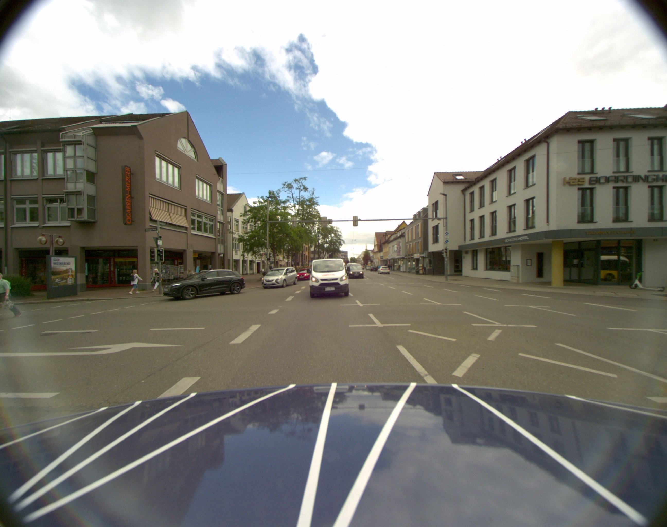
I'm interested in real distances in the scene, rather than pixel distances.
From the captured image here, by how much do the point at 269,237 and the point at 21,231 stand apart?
1887 cm

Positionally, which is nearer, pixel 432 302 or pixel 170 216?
pixel 432 302

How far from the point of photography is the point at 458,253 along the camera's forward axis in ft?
110

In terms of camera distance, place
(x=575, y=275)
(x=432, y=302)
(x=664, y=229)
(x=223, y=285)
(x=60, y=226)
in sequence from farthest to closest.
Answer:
(x=575, y=275), (x=60, y=226), (x=664, y=229), (x=223, y=285), (x=432, y=302)

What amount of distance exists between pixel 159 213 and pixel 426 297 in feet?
66.7

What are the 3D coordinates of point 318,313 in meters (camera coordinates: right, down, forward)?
(-0.58, 1.69, 8.28)

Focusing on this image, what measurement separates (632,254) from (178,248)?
34218mm

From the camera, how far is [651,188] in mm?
15351

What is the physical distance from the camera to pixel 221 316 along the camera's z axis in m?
8.36

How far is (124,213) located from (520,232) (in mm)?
29928

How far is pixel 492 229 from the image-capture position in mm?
23215

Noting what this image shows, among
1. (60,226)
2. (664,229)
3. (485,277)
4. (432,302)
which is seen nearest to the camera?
(432,302)

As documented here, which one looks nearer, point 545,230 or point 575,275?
point 545,230

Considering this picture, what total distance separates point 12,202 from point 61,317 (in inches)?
670

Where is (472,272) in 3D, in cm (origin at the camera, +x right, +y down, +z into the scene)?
(1587, 72, 2697)

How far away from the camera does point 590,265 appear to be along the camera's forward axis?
18855mm

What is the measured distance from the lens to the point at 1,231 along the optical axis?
17731 mm

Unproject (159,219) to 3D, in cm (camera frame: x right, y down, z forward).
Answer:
(-1358, -363, 1809)

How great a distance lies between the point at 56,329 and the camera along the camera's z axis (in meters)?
7.29

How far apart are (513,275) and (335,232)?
47.2 m

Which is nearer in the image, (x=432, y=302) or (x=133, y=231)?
(x=432, y=302)

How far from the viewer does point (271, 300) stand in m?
12.3

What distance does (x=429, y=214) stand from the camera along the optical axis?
110ft
